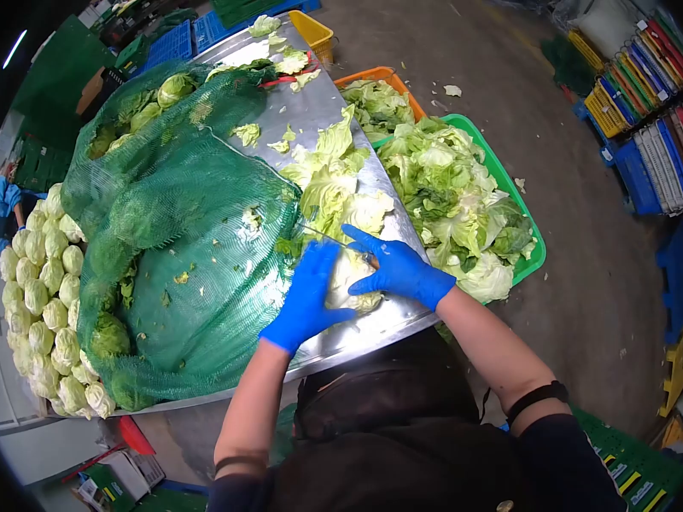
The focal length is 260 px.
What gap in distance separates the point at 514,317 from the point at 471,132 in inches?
47.34

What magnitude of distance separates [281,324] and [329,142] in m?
0.418

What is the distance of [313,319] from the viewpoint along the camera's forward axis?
1.184 feet

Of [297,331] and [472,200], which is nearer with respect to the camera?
[297,331]

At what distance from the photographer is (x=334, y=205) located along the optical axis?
54.1cm

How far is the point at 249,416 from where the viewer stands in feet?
0.973

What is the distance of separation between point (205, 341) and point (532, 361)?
64.0 cm

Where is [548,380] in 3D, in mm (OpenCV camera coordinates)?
(253, 154, 222)

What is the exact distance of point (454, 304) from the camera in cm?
32.5

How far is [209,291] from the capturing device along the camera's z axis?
55.9cm

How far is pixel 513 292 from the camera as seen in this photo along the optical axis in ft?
4.299

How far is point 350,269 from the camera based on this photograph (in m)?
0.410

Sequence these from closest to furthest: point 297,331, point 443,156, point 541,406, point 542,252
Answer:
point 541,406 < point 297,331 < point 443,156 < point 542,252

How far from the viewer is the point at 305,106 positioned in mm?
607

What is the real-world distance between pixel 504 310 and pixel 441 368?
1.228m

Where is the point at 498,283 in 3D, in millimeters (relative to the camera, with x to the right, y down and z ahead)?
(434, 76, 637)

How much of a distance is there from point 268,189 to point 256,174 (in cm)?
4.3

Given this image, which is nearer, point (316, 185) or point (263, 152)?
point (316, 185)

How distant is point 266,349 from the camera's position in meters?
0.336

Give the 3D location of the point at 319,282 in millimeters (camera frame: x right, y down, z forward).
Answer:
(-32, 38, 379)

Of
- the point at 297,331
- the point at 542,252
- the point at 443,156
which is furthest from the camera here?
the point at 542,252

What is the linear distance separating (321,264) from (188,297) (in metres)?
0.394

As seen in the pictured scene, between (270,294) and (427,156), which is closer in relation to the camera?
(270,294)
